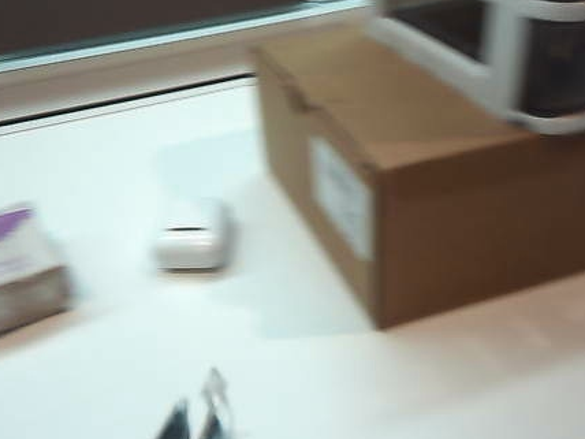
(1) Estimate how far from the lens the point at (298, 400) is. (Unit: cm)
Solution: 27.7 cm.
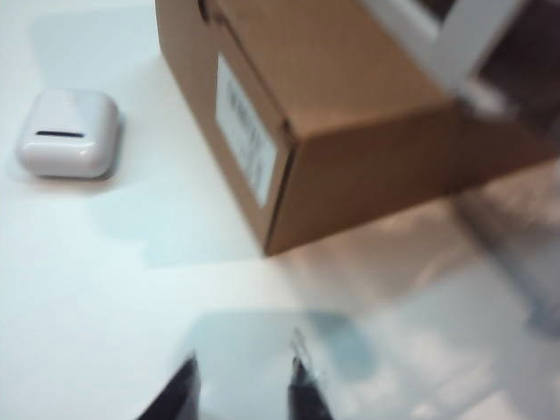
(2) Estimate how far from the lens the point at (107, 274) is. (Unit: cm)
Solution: 19.1 cm.
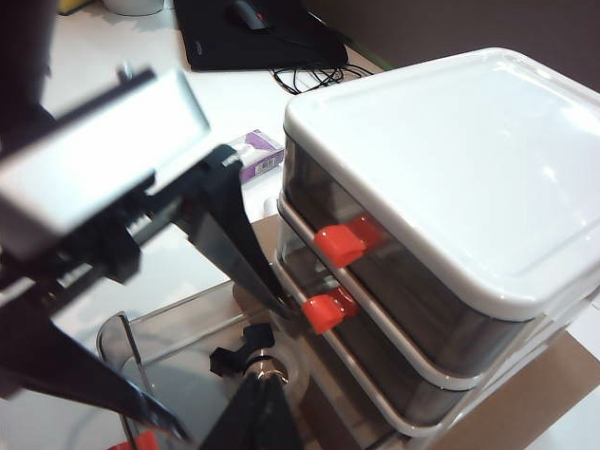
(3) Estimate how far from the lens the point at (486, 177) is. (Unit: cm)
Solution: 16.8 cm.
